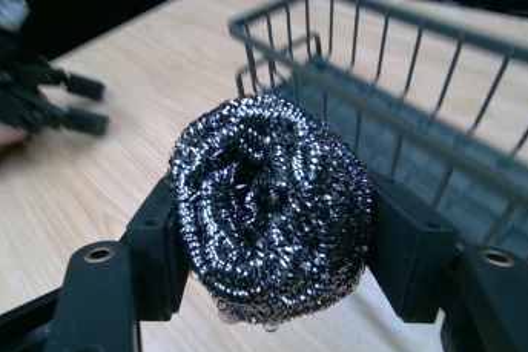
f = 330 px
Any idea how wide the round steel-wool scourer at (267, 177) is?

4.9 cm.

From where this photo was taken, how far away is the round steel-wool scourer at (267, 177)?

8.3 cm.

